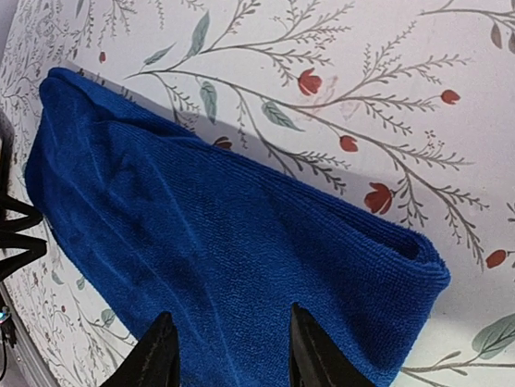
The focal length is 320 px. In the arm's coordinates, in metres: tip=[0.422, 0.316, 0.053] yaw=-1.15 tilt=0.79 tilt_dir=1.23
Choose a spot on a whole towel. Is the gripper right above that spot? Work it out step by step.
Whole towel: pixel (175, 224)
Spot straight below the gripper: (278, 296)
Offset right in the picture ≈ -0.055 m
Offset up in the picture ≈ 0.027 m
Picture right, in the arm's axes = (cos(yaw), sin(yaw)) = (cos(-1.15), sin(-1.15)) = (0.408, -0.913)
Picture up, in the arm's axes = (-sin(yaw), cos(yaw)) = (0.913, 0.408)
Move = offset right × picture right + offset up × picture up = -0.055 × (0.408, -0.913) + 0.027 × (0.913, 0.408) = (0.002, 0.061) m
Goal = tip + move = (0.422, 0.316) + (0.002, 0.061) = (0.424, 0.377) m
Distance to move = √(0.002² + 0.061²) = 0.061 m
Lined up (within 0.02 m)? 0.061 ≥ 0.02, so no
